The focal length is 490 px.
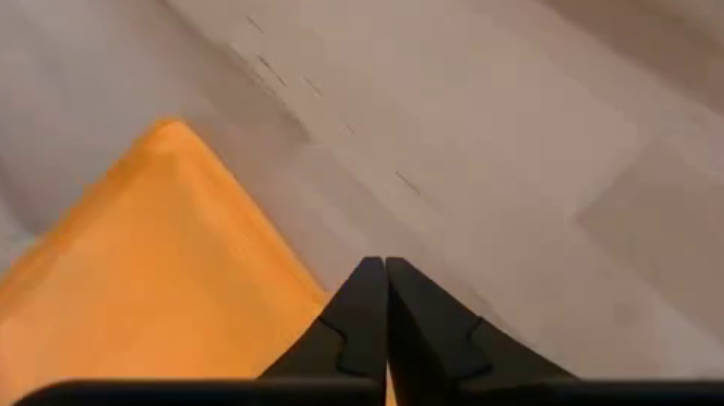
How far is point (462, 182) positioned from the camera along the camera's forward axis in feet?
0.671

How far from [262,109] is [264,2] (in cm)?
5.7

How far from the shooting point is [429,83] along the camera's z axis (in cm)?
21.5

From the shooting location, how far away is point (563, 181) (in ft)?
0.646

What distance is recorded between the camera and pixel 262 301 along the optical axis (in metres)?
0.209

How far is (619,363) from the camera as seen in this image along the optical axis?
181mm

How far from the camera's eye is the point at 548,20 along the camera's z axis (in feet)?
0.692

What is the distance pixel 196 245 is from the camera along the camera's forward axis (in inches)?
8.66

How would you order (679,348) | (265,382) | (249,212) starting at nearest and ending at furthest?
(265,382) → (679,348) → (249,212)

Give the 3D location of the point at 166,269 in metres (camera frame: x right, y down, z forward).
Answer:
(-0.090, 0.031, 0.220)

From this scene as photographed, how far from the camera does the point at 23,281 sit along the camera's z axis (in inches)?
9.10

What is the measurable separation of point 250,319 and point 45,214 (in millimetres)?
125

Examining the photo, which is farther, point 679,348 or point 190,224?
point 190,224

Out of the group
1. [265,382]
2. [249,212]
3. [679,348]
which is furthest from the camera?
[249,212]

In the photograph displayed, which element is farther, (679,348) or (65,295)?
(65,295)

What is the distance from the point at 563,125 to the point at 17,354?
26.9cm

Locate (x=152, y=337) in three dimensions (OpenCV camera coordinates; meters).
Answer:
(-0.093, 0.060, 0.215)

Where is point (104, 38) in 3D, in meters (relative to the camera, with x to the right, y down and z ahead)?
(-0.139, -0.089, 0.254)

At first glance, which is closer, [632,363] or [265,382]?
[265,382]

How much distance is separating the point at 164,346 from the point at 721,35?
266 millimetres

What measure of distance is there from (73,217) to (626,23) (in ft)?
0.880

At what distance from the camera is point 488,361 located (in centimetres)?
6.3

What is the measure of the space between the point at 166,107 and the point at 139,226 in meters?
0.060
